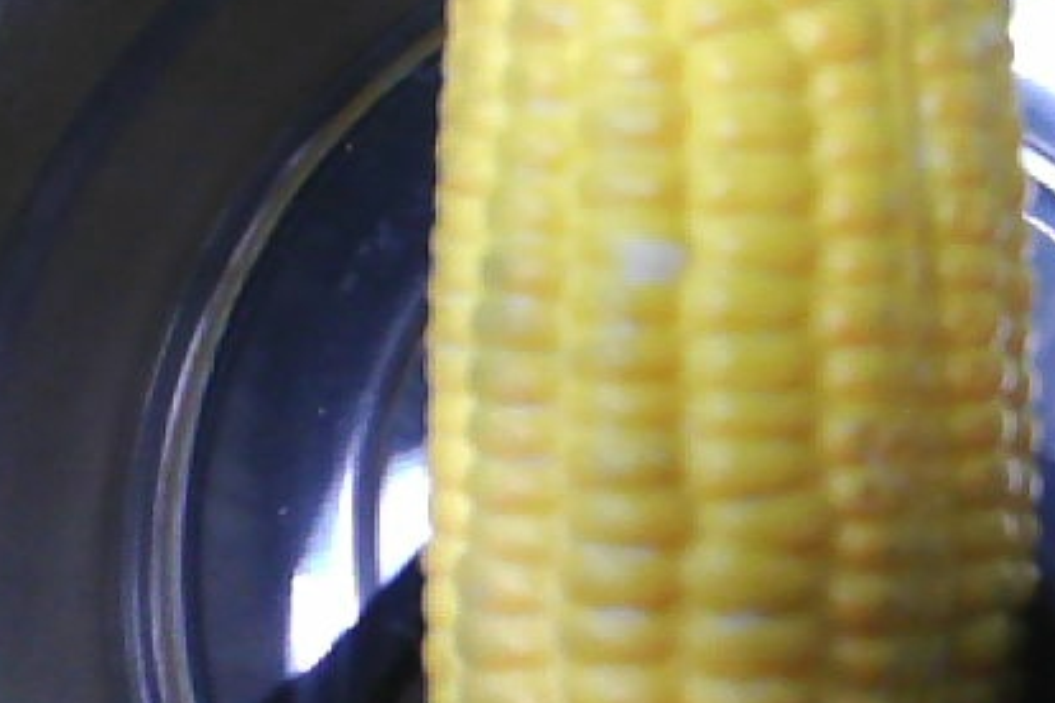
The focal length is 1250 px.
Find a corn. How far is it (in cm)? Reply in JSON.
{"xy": [732, 576], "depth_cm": 7.9}
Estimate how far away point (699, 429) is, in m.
0.08
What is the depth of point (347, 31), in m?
0.17
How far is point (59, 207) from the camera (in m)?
0.16
